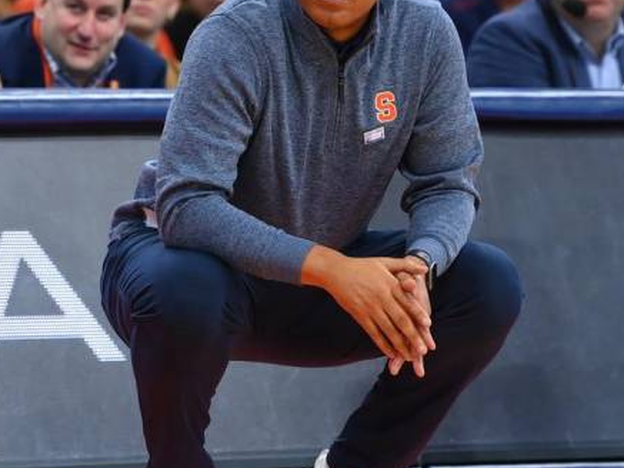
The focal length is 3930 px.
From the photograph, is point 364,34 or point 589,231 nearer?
point 364,34

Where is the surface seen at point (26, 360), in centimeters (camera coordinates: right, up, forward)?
(-61, -27, 843)

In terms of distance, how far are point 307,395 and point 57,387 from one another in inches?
22.4

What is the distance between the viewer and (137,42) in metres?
12.3

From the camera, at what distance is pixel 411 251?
7094 mm

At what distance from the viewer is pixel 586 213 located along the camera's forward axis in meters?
9.12

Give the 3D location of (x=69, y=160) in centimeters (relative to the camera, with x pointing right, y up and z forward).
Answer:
(-55, 17, 885)

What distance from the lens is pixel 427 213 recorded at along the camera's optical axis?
731cm

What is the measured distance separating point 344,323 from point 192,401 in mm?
487

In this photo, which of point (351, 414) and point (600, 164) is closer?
point (351, 414)

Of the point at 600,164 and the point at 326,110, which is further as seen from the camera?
the point at 600,164

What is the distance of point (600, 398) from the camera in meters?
8.77

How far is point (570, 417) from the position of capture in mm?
8703

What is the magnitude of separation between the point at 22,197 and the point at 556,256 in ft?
4.12

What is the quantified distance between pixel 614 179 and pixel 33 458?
68.1 inches

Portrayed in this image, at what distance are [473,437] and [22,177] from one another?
116cm

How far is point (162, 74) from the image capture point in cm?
1206

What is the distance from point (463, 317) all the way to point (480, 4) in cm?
806

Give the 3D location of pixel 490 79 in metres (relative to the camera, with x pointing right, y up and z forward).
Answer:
(0.52, 0.45, 11.53)

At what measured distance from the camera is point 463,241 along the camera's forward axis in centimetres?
726

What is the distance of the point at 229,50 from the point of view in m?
7.08
